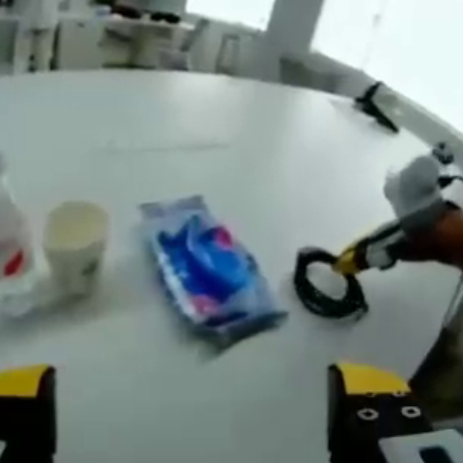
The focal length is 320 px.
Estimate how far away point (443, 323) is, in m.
0.404
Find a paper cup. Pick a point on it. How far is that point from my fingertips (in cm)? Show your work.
Where the fingertips would meet: pixel (185, 353), depth ~ 12.4 cm
Paper cup: pixel (75, 237), depth ~ 29.2 cm
Ahead = object depth - fingertip depth = 29.2 - 12.4 = 16.8 cm
Right of the fingertips ~ -10.7 cm
Down from the fingertips ~ -4.2 cm
Total distance = sqrt(ahead**2 + right**2 + down**2) = sqrt(16.8**2 + (-10.7)**2 + (-4.2)**2) = 20.4 cm
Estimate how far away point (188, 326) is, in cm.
32.9
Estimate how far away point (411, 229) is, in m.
0.323
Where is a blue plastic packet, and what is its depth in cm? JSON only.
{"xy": [217, 289], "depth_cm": 33.9}
